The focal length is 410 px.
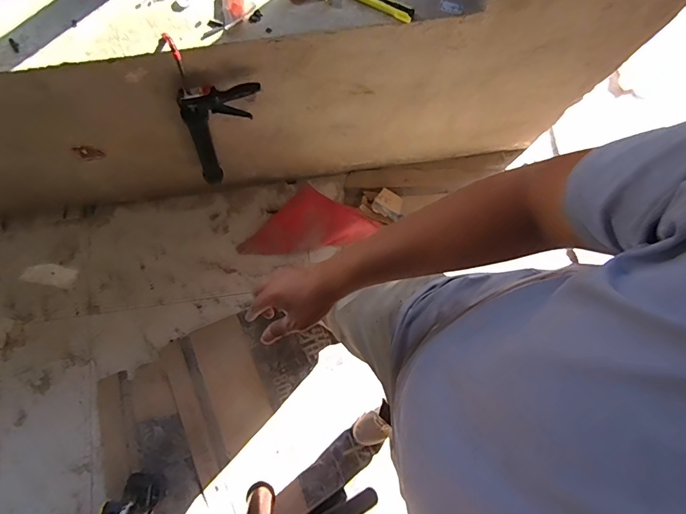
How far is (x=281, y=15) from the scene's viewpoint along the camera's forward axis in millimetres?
815

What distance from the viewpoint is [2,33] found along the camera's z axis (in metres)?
0.787

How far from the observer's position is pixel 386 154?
4.737ft

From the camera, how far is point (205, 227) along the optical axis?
4.945 ft

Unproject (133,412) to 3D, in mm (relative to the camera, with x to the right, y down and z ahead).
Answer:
(-707, 525, 1357)

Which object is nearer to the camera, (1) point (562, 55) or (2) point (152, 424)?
(1) point (562, 55)

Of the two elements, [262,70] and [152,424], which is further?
[152,424]

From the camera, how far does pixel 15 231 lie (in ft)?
4.648

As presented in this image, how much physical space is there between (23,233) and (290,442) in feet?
3.962

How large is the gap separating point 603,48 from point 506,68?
0.232m

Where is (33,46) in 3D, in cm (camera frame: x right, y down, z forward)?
(-63.7, -43.4, 78.6)

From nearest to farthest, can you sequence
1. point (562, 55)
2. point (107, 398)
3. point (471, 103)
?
point (562, 55)
point (471, 103)
point (107, 398)

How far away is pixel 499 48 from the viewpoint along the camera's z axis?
39.56 inches

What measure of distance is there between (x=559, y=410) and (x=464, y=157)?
1.510 meters

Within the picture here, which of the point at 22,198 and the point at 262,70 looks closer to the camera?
the point at 262,70

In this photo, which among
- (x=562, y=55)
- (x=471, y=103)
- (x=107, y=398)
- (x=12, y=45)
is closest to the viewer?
(x=12, y=45)

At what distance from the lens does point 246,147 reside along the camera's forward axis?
121.0 centimetres

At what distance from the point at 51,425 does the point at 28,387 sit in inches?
6.24

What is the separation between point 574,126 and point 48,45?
6.212 ft

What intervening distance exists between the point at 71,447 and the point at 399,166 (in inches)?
59.78

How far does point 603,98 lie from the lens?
1.716 metres

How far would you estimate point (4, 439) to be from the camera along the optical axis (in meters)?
1.359

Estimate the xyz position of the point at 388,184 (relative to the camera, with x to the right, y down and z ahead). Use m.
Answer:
(0.177, -0.288, 1.622)
